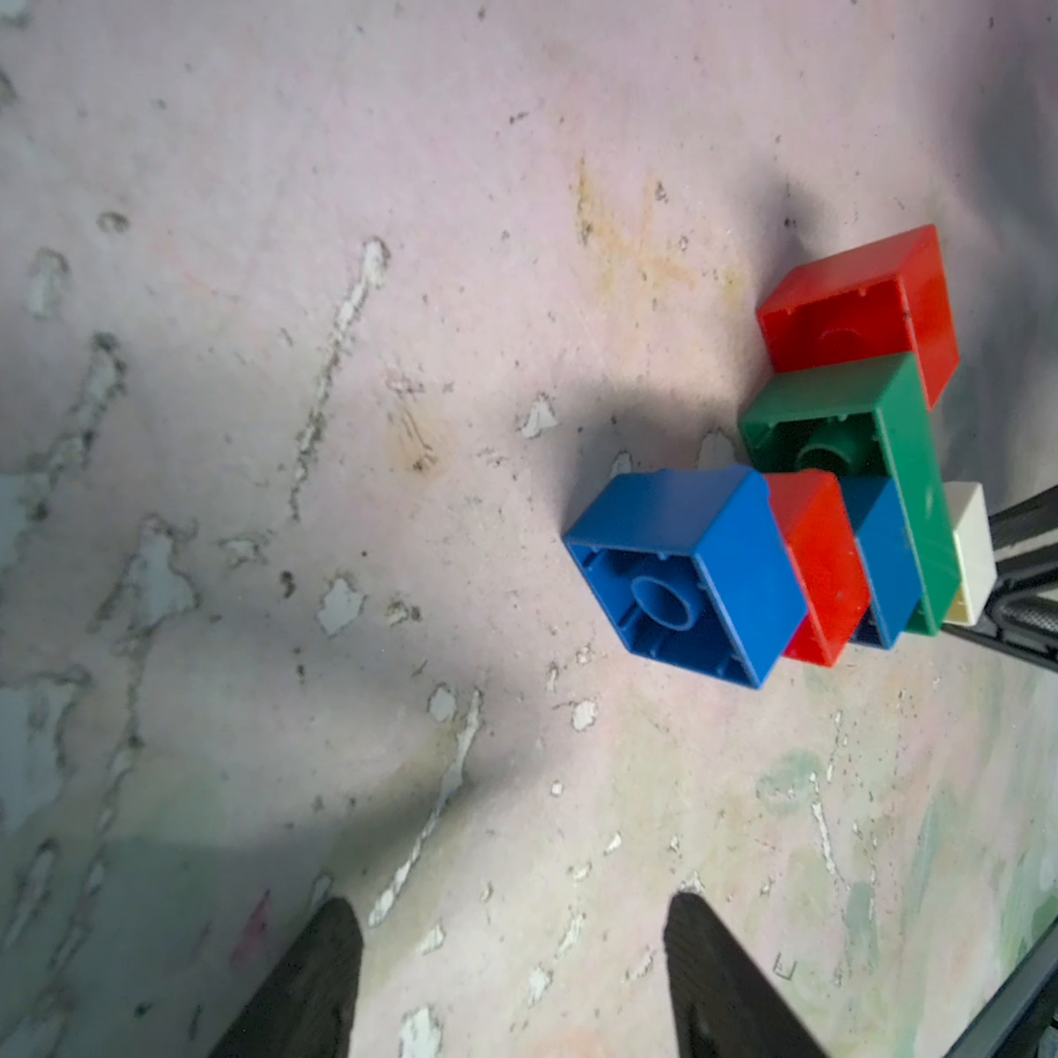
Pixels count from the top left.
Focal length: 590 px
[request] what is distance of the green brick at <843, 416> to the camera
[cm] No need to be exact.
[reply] Looks like 12 cm.
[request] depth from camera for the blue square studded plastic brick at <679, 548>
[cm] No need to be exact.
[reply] Roughly 10 cm.
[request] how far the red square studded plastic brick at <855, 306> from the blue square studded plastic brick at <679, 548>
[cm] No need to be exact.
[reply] About 7 cm apart.
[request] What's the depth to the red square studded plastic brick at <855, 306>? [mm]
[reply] The depth is 124 mm.
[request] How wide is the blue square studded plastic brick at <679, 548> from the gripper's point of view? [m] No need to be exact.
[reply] Best guess: 0.04 m.
